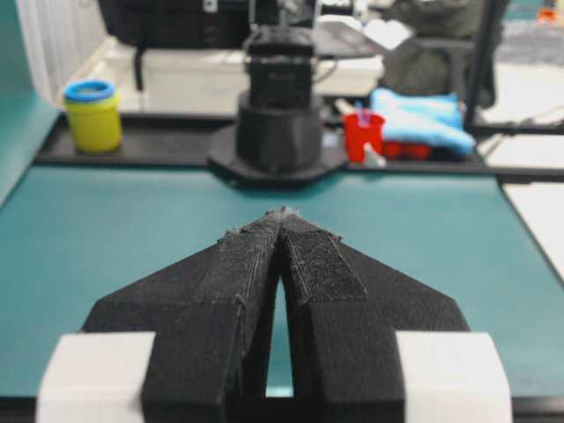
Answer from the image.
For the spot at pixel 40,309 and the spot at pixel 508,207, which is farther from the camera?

The spot at pixel 508,207

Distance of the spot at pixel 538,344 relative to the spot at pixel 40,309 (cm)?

Approx. 48.7 cm

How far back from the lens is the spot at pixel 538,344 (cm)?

Approx. 53.0 cm

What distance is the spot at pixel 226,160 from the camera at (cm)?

Approx. 79.4 cm

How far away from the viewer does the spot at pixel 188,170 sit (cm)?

Approx. 82.0 cm

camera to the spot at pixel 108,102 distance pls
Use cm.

Approx. 82.2 cm

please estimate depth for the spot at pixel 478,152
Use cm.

Approx. 89.2 cm

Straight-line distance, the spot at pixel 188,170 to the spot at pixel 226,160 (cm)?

Approx. 6.5 cm

